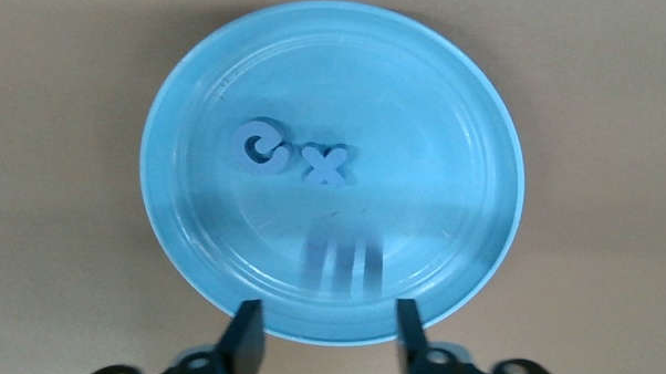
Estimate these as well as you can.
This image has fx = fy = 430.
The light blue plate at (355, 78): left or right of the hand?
right
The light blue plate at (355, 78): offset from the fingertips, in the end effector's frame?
Right by 1.1 cm, then up by 9.7 cm, then forward by 6.3 cm.
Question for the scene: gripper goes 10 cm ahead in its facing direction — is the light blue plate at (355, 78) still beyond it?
Nope.
